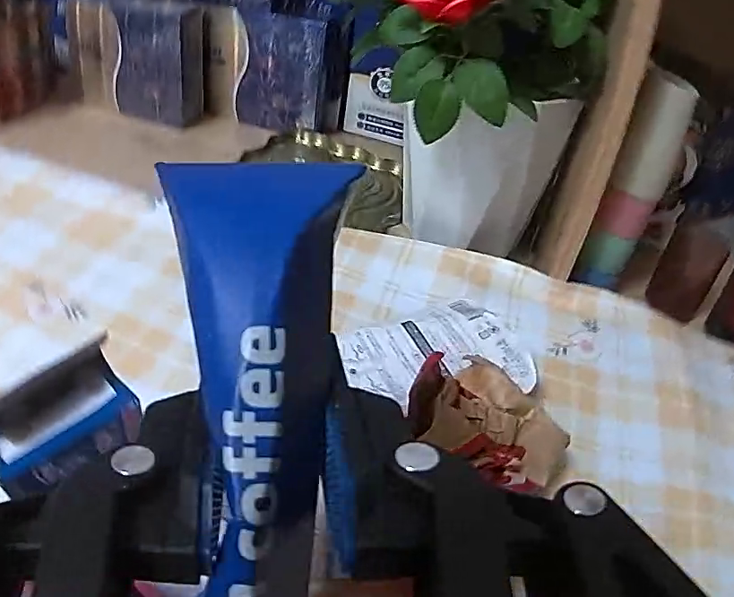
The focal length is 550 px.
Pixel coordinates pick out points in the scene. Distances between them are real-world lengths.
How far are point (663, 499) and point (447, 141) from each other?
0.331 meters

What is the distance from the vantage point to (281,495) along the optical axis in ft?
0.274

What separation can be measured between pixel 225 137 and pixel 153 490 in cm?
67.2

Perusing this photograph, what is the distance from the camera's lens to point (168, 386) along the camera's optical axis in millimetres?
344

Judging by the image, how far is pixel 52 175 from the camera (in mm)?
503

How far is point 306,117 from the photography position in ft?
2.256

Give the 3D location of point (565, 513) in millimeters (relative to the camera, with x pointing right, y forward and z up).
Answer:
(30, 73, -32)

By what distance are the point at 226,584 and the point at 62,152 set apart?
0.673 m

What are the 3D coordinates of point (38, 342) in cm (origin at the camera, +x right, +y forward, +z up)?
(-23.1, 34.4, -3.8)

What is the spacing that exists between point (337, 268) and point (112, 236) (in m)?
0.200

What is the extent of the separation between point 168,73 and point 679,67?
2.132ft

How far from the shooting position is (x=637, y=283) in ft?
1.817

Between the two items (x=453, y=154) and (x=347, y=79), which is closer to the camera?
(x=453, y=154)

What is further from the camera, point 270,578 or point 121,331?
point 121,331

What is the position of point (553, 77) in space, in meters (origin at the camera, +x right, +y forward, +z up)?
(0.157, 0.403, 0.170)

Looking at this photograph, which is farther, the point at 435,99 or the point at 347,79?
the point at 347,79

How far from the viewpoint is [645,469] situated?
1.155 ft

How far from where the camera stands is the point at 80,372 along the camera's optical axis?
0.772 feet

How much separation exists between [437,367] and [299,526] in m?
0.177

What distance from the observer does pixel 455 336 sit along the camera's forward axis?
38.1 centimetres

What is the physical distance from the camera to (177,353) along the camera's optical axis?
1.204 feet

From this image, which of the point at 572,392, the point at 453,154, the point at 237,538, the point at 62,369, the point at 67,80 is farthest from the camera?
the point at 67,80

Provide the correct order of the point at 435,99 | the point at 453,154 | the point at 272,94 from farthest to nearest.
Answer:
the point at 272,94 > the point at 453,154 > the point at 435,99
